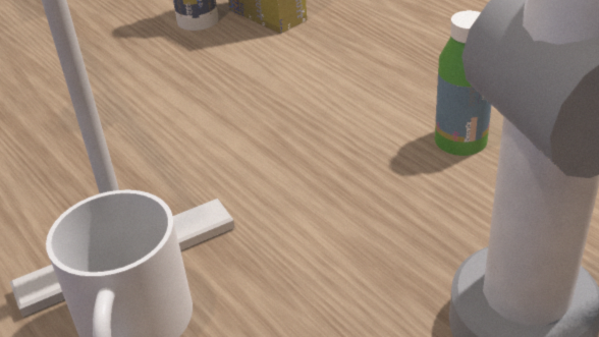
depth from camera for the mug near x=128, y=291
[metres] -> approximately 0.464 metres
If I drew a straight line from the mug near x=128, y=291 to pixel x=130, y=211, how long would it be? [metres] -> approximately 0.072 metres
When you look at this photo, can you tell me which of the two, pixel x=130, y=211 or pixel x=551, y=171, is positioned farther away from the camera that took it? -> pixel x=130, y=211
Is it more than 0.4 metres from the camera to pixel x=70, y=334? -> yes
